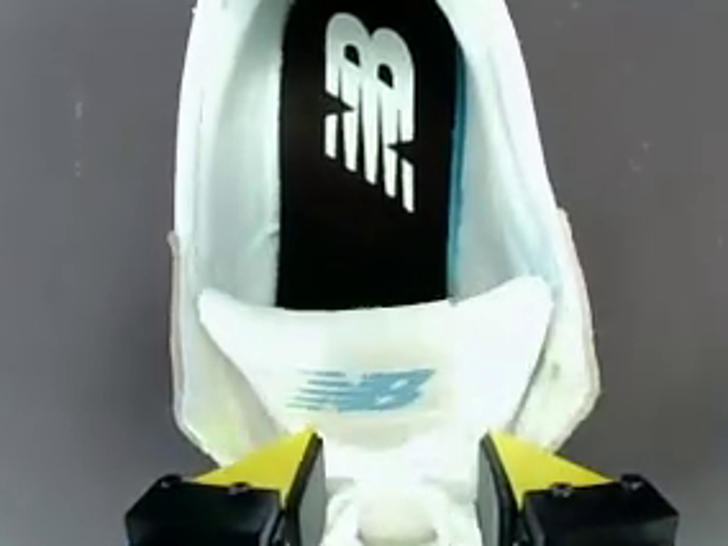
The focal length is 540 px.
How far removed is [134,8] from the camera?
19.4 cm

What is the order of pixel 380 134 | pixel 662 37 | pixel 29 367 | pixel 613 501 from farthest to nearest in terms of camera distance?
pixel 29 367
pixel 662 37
pixel 380 134
pixel 613 501

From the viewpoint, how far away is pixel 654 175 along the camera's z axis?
0.20 meters

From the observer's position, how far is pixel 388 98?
155 millimetres

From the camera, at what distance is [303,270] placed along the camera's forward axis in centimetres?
17.9

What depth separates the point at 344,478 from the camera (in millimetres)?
130

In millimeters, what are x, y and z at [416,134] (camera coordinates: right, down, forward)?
(15, -41, 157)

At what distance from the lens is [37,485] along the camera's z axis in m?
0.25

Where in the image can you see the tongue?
(372, 385)

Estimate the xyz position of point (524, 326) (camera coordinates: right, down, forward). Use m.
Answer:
(0.033, 0.011, 0.109)

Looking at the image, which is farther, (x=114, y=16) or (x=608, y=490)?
(x=114, y=16)

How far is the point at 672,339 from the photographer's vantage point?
0.21 metres

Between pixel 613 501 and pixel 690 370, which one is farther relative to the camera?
pixel 690 370

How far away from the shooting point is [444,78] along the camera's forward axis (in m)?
0.15

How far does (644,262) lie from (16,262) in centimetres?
28.5

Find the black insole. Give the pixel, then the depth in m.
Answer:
(355,155), 0.163 m

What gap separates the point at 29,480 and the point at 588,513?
301 millimetres

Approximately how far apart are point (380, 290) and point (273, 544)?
105 mm

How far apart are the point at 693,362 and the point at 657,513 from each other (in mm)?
175
